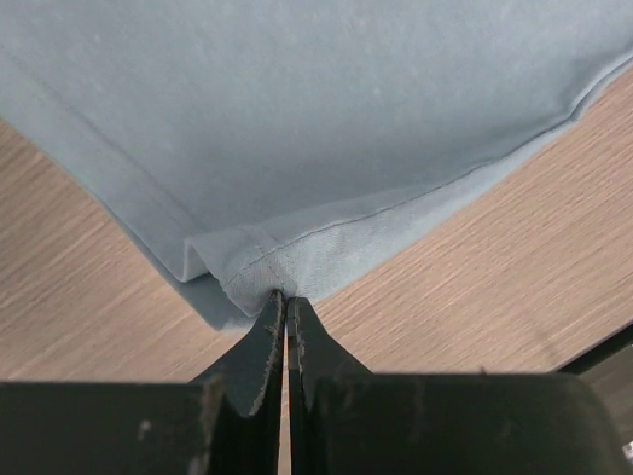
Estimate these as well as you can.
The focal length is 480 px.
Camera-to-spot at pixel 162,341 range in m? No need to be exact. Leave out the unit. 0.26
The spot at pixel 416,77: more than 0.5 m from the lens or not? No
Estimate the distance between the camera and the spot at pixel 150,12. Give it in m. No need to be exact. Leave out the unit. 0.19
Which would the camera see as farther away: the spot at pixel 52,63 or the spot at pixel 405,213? spot at pixel 405,213
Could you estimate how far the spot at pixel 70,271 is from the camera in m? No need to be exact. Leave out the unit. 0.23
